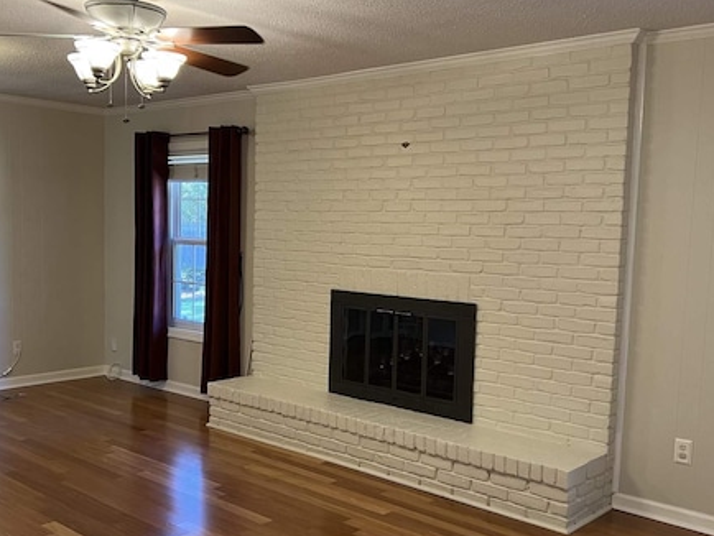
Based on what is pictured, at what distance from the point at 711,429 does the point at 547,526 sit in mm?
881

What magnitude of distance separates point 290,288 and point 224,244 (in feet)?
2.23

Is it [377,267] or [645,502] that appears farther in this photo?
[377,267]

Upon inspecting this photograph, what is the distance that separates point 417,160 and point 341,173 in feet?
1.93

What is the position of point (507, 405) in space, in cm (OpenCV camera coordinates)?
(81, 74, 424)

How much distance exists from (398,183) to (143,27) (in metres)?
2.02

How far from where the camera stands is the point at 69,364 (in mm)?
6594

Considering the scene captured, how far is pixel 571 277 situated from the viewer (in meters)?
4.00

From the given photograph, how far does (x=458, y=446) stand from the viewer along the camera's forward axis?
3947mm

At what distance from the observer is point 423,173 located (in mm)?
4587

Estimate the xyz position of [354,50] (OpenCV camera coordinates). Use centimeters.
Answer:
(-2, -117, 424)

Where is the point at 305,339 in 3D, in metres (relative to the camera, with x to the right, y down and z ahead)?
(-0.35, 0.48, 5.19)

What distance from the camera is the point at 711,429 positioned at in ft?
12.1

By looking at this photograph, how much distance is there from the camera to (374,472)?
433 centimetres

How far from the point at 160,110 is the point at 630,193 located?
3.89 m

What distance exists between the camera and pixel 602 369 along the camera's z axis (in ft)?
12.8

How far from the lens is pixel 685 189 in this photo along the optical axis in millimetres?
3751

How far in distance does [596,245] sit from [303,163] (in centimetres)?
208

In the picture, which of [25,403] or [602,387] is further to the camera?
[25,403]

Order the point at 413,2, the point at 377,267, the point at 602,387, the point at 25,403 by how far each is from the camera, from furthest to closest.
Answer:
the point at 25,403
the point at 377,267
the point at 602,387
the point at 413,2

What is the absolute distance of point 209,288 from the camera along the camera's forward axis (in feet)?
18.6

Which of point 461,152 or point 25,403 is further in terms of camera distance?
point 25,403

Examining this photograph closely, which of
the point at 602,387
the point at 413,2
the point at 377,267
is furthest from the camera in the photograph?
the point at 377,267
